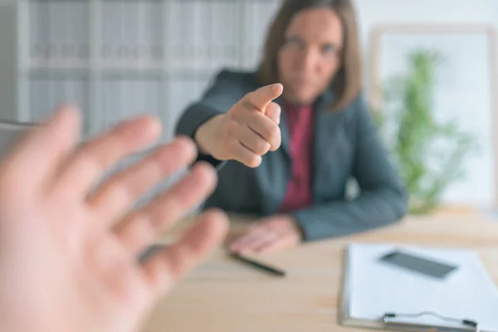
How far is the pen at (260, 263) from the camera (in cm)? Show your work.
Edges: (228, 253), (286, 274)
True span parallel to the image plane ≈ 10.6 cm
Apparent span = √((286 − 228)² + (274 − 253)²) = 62 px
Focal length ≈ 470 px
Depth = focal length × true span / apparent span = 470 × 10.6 / 62 = 80.4 cm
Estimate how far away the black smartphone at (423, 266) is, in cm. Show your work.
Edges: (383, 255), (449, 273)
True span parallel to the image plane ≈ 12.0 cm
Apparent span = √((449 − 383)² + (273 − 255)²) = 68 px
Depth = focal length × true span / apparent span = 470 × 12.0 / 68 = 82.9 cm
